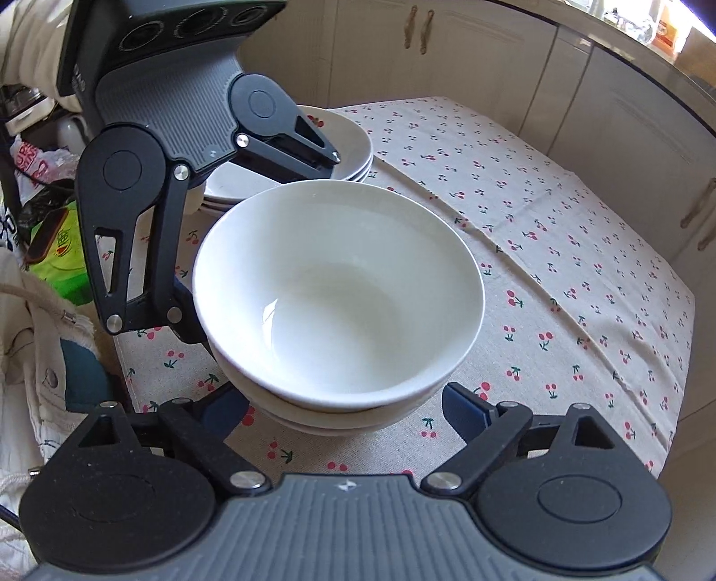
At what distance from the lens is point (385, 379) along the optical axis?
0.430 feet

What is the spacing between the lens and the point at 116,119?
0.10 metres

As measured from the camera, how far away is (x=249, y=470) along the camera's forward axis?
0.06 m

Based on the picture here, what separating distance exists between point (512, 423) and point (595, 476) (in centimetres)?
3.3

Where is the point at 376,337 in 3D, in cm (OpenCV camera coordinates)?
(1.2, 1.3, 14.4)

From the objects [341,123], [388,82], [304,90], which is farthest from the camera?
[304,90]

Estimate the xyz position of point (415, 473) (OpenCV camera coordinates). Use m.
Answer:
(0.036, 0.089, 0.160)

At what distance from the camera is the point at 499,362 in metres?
0.20

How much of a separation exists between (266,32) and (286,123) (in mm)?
1557

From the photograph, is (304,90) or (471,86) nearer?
(471,86)

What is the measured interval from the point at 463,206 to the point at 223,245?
0.840 ft

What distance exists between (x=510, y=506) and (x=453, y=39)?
92.5 cm

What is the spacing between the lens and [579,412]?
0.08m

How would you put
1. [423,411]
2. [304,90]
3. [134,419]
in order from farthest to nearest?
[304,90], [423,411], [134,419]

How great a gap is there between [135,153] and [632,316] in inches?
15.73

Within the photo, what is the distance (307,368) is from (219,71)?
0.15m

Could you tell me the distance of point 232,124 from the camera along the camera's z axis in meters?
0.14

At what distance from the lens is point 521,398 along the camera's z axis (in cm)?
19.0

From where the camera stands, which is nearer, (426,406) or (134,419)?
(134,419)

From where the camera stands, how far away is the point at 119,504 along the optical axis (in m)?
0.04

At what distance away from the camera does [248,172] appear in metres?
0.28

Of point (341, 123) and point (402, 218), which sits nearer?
point (402, 218)

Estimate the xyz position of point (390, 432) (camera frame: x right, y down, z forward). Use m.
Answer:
(0.023, 0.069, 0.173)
